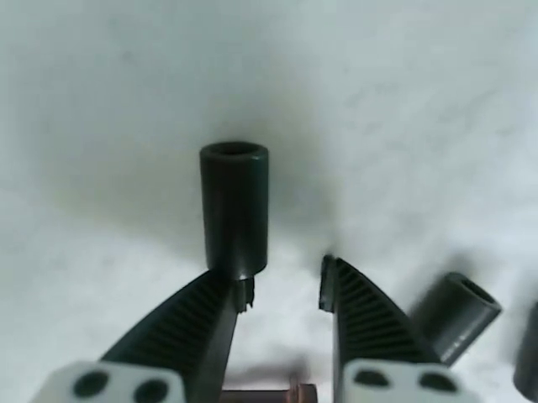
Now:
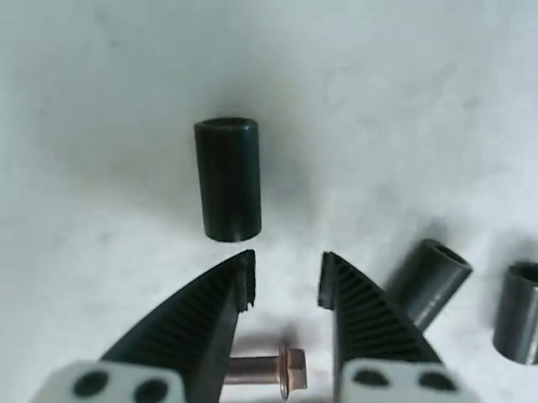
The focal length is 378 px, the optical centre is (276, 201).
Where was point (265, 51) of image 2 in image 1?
[288, 71]
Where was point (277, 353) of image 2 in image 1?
[287, 386]
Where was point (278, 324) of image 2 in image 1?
[289, 356]
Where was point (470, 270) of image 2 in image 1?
[498, 310]
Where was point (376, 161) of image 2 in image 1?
[401, 189]
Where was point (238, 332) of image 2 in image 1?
[245, 361]
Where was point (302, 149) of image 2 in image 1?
[322, 174]
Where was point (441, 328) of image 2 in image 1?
[461, 364]
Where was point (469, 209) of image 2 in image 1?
[498, 242]
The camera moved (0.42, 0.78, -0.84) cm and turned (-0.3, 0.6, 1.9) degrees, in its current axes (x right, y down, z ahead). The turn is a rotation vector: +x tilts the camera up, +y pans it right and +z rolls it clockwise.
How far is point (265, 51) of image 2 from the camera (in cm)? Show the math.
Match in image 1: (288, 71)
Lens distortion: small
With the camera's turn undone = (288, 71) rotated by (0.3, -0.6, -1.9) degrees = (280, 69)
Disparity in y = 69 - 51 = 18 px
Pixels from centre = 69 - 201 = -132 px
Depth = (focal length × move down - pixels from centre × move ahead) / disparity = (378 × 0.78 - (-132) × (-0.84)) / 18 = (294.84 - 110.88) / 18 = 183.96 / 18 = 10.2 cm
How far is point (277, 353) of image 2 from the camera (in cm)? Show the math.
Match in image 1: (287, 386)
Lens distortion: small
With the camera's turn undone = (287, 386) rotated by (0.3, -0.6, -1.9) degrees = (289, 383)
Disparity in y = 383 - 353 = 30 px
Pixels from centre = 383 - 201 = 182 px
Depth = (focal length × move down - pixels from centre × move ahead) / disparity = (378 × 0.78 - 182 × (-0.84)) / 30 = (294.84 - (-152.88)) / 30 = 447.72 / 30 = 14.9 cm
